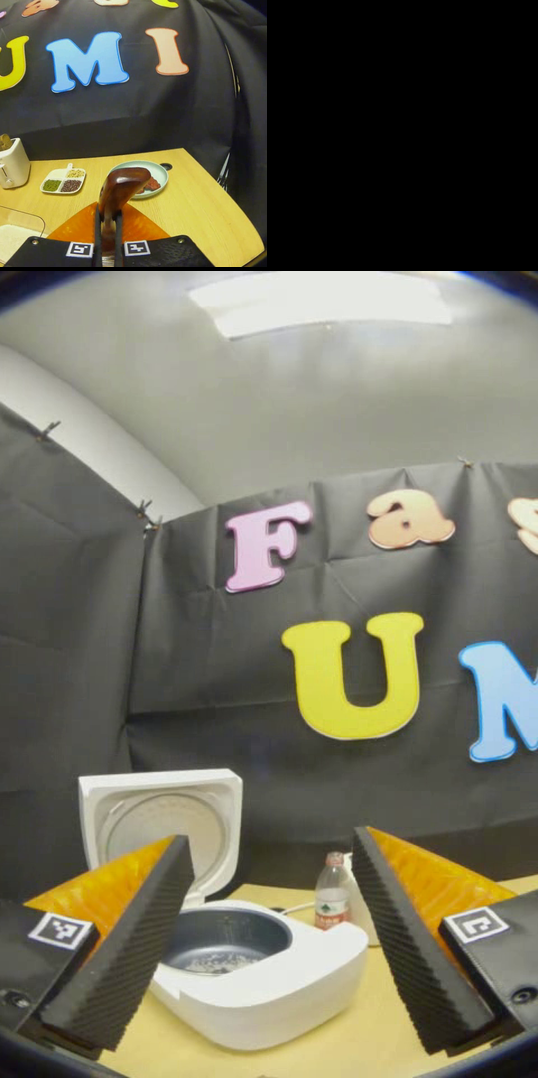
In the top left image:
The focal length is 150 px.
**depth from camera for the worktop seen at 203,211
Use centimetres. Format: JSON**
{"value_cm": 29.5}

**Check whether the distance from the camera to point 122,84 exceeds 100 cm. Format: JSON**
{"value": false}

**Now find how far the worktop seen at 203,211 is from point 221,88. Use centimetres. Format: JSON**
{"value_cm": 68.4}

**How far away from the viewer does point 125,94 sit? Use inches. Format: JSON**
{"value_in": 24.7}

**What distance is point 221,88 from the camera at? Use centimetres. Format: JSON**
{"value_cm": 67.1}

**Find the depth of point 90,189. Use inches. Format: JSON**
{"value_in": 16.8}

